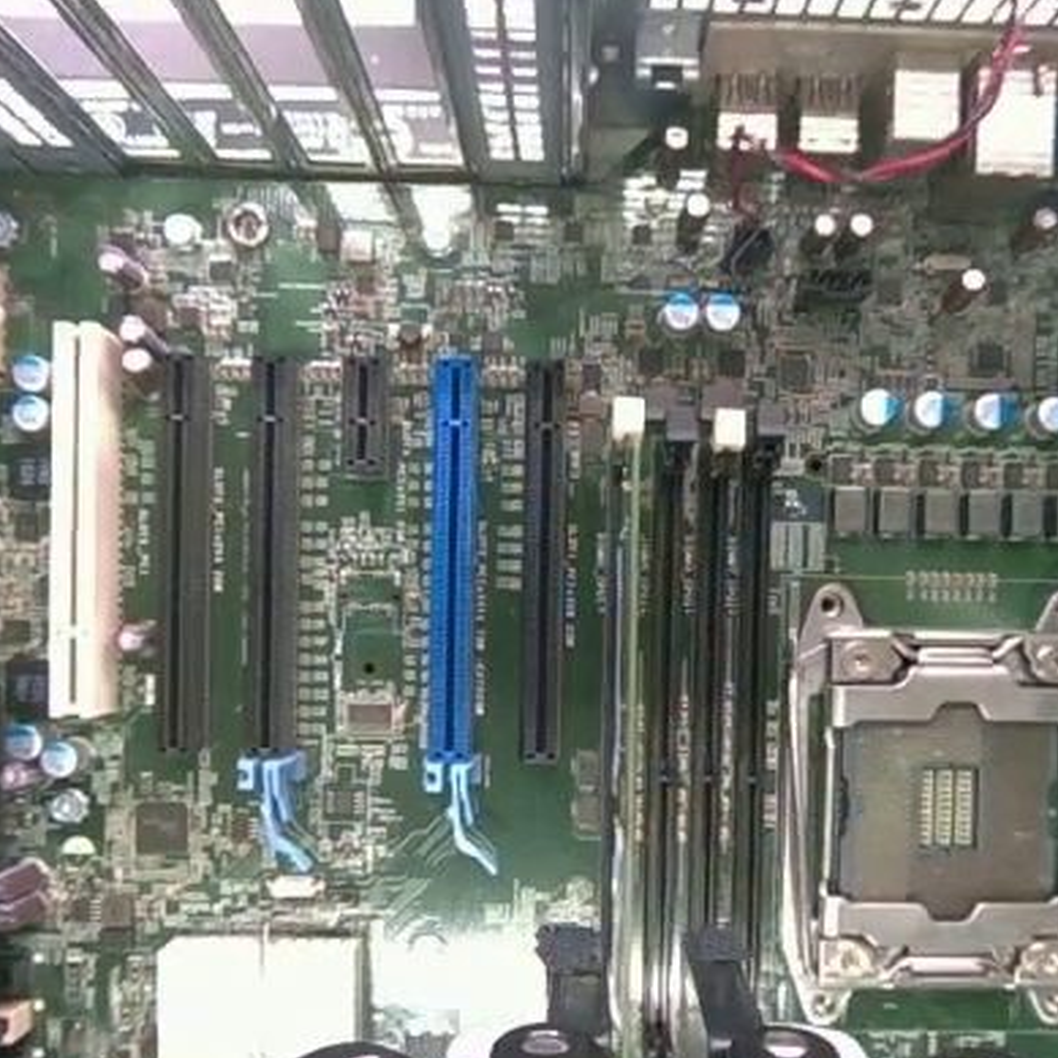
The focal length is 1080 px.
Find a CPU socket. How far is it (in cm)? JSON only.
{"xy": [947, 814], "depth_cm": 25.1}
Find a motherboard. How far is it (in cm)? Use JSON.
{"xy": [610, 569], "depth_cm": 25.0}
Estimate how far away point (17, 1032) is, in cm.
24.2
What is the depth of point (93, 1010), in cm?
24.8
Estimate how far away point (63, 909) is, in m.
0.247
